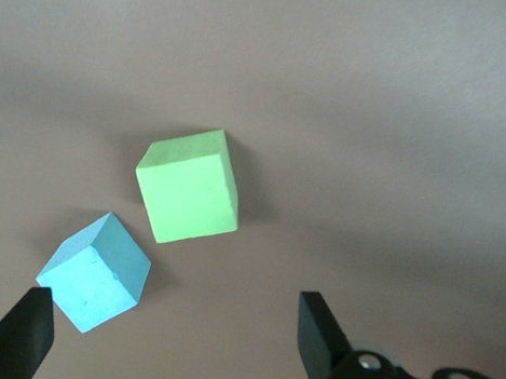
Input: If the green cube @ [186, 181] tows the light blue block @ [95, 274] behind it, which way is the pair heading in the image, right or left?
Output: right
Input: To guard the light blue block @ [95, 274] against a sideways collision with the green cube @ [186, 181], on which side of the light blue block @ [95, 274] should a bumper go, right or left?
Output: right
